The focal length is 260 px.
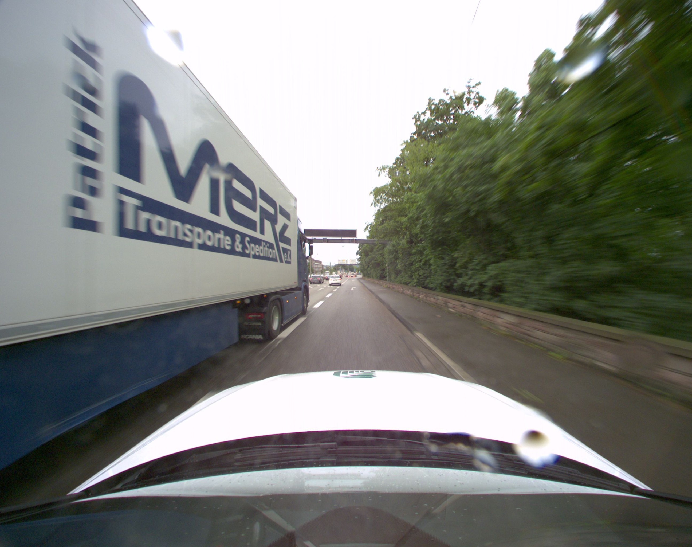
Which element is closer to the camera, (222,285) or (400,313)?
(222,285)

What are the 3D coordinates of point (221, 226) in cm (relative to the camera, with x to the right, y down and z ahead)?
(-191, -67, 383)

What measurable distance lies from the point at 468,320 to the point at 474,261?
220 centimetres

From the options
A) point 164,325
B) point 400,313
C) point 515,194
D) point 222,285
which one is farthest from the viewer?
point 400,313

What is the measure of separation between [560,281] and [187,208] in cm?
650

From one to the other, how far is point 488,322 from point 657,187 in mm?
4449

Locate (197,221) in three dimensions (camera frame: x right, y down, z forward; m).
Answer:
(-1.88, -0.62, 3.16)

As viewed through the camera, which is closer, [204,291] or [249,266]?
[204,291]

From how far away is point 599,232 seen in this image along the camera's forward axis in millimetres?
4693

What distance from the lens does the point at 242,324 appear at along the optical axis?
5.05 metres

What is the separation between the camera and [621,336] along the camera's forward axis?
11.2 feet

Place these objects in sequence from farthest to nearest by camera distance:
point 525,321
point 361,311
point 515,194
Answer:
1. point 361,311
2. point 515,194
3. point 525,321

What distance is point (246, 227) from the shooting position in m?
4.71

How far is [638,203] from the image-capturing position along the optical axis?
457 cm

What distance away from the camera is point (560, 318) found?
5.41 m

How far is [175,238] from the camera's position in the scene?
2.92 meters

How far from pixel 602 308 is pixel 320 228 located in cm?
2895

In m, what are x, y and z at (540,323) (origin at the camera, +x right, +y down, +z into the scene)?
(3.59, 0.97, 4.91)

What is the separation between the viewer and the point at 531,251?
6.28 meters

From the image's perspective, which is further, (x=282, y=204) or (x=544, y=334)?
(x=282, y=204)

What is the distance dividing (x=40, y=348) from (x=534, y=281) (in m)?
7.51

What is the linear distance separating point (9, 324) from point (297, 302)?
7.36 metres

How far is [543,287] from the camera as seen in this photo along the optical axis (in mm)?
5560
